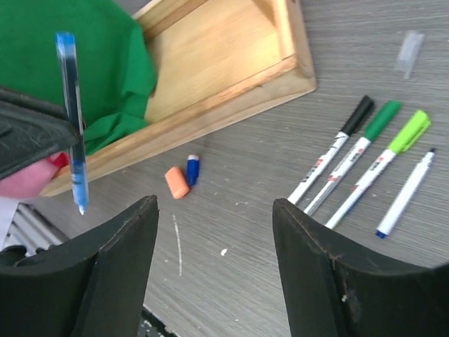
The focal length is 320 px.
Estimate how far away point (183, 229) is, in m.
0.414
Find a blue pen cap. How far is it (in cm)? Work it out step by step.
Location: (192, 169)
Edge pixels: (191, 186), (193, 154)
Size in pixels = sqrt((193 - 191)^2 + (186 - 154)^2) = 32 px
True size: about 4.1 cm
Distance = focal length * true size / size in pixels = 320 * 4.1 / 32 = 41.0 cm
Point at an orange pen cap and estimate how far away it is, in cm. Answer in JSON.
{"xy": [176, 183], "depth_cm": 41.9}
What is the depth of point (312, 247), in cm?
8.7
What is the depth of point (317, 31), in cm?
36.5
